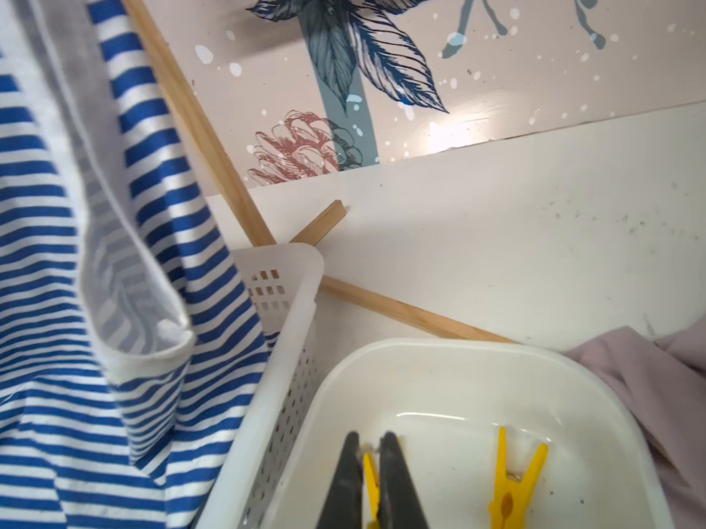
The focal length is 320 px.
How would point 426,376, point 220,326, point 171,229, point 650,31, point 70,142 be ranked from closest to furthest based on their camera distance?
point 70,142
point 171,229
point 220,326
point 426,376
point 650,31

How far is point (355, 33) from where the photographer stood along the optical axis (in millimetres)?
544

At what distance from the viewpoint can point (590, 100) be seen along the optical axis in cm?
50.1

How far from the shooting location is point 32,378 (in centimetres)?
21.1

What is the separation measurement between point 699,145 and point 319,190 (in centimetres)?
52.1

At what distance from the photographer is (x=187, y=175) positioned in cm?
12.8

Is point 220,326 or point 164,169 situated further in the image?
point 220,326

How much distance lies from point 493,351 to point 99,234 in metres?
0.191

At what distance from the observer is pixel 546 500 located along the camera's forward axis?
0.172m

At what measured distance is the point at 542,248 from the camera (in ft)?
1.042

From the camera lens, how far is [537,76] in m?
0.506

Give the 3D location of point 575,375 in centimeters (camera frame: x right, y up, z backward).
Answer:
(11.5, -5.3, -15.9)

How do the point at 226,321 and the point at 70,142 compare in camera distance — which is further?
the point at 226,321

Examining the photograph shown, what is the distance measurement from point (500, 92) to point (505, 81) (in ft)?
0.051

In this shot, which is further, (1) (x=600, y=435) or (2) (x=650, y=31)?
(2) (x=650, y=31)

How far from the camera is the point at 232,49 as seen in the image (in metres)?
0.606

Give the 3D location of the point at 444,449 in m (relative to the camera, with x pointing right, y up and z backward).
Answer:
(0.061, -0.113, -0.207)

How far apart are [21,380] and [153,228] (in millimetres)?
171

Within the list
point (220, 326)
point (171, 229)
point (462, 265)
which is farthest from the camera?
point (462, 265)

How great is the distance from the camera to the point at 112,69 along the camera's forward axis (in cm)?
11.3

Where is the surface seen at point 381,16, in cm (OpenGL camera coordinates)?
(4.7, 37.7, -52.2)

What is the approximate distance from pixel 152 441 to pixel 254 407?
4.8 cm

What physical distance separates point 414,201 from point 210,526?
0.408 metres
